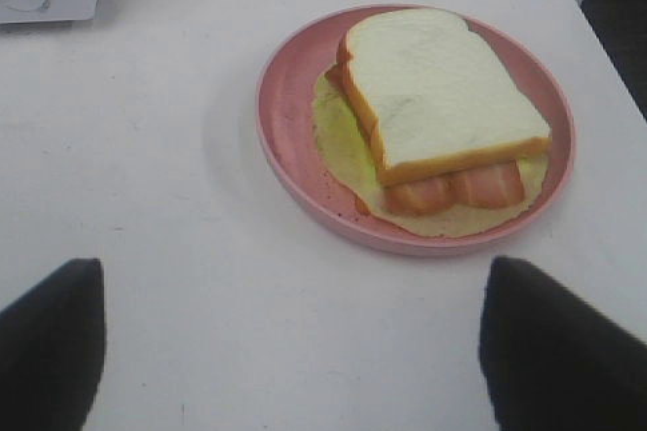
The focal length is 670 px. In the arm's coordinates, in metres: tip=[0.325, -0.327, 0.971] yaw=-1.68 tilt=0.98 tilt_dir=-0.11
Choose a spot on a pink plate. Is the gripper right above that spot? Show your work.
Pink plate: pixel (280, 126)
Spot straight below the gripper: below the picture
Error right in the picture: about -0.002 m
Error up in the picture: about 0.222 m
Picture right, in the arm's axes = (cos(yaw), sin(yaw)) = (cos(-1.68), sin(-1.68)) = (-0.109, -0.994)
Picture up, in the arm's axes = (-sin(yaw), cos(yaw)) = (0.994, -0.109)
Move = error right * picture right + error up * picture up = -0.002 * (-0.109, -0.994) + 0.222 * (0.994, -0.109) = (0.221, -0.022) m
Goal = tip + move = (0.325, -0.327) + (0.221, -0.022) = (0.546, -0.349) m
Distance to move = sqrt(0.221^2 + (-0.022)^2) = 0.222 m
Lined up (within 0.02 m)? 0.222 >= 0.02, so no
